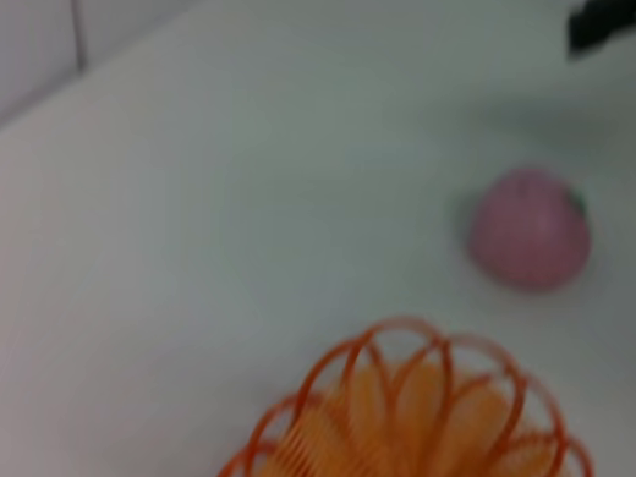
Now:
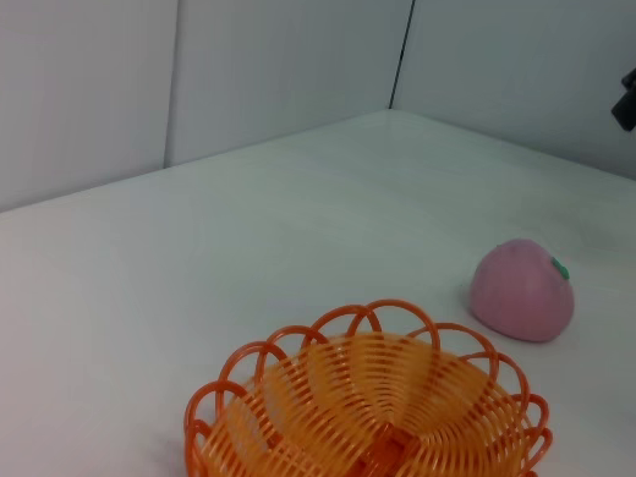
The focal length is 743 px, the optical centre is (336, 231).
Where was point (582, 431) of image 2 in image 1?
[611, 417]
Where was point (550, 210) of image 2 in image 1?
[543, 51]
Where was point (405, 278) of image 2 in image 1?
[390, 208]
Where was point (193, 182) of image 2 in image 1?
[116, 90]
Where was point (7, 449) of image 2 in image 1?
out of view
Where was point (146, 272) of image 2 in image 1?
[82, 267]
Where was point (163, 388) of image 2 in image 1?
[132, 466]
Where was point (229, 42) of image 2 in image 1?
out of view
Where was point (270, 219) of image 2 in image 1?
[220, 138]
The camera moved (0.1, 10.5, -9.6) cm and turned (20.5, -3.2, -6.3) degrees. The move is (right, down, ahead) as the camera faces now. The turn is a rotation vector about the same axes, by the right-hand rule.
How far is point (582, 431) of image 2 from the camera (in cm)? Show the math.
Same point in image 1: (611, 417)
Lens distortion: small
Corrected for the turn = (611, 417) rotated by (-20.5, 3.2, 6.3) degrees = (674, 793)
Disparity in y = 793 − 431 = 362 px
Pixels from centre = 793 − 231 = 562 px
Depth = (focal length × move down − pixels from centre × move ahead) / disparity = (743 × 10.5 − 562 × (-9.6)) / 362 = (7801.5 − (-5395.2)) / 362 = 13196.7 / 362 = 36.5 cm
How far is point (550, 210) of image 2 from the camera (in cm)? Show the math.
Same point in image 1: (543, 51)
Lens distortion: small
Corrected for the turn = (543, 51) rotated by (-20.5, 3.2, 6.3) degrees = (589, 346)
Disparity in y = 346 − 210 = 136 px
Pixels from centre = 346 − 231 = 115 px
Depth = (focal length × move down − pixels from centre × move ahead) / disparity = (743 × 10.5 − 115 × (-9.6)) / 136 = (7801.5 − (-1104)) / 136 = 8905.5 / 136 = 65.5 cm
